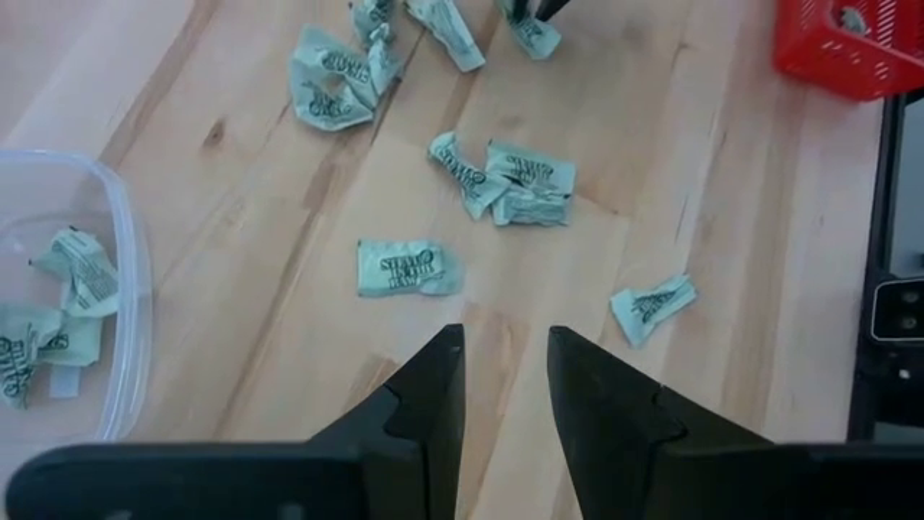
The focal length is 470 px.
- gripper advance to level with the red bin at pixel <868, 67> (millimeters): 269
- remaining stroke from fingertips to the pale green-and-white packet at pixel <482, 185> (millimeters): 187
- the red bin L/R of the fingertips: right
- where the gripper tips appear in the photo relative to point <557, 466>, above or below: above
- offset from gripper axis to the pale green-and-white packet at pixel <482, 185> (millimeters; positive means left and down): [1, -3]
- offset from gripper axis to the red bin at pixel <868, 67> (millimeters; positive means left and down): [-281, -75]
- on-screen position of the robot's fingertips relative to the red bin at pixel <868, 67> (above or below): below
